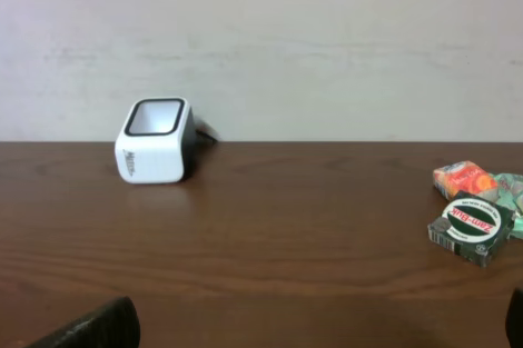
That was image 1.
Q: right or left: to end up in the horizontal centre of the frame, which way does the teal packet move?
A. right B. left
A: B.
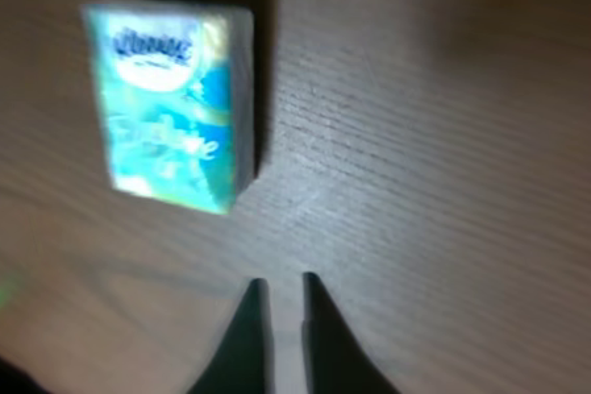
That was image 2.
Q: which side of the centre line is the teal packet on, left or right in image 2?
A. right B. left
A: B.
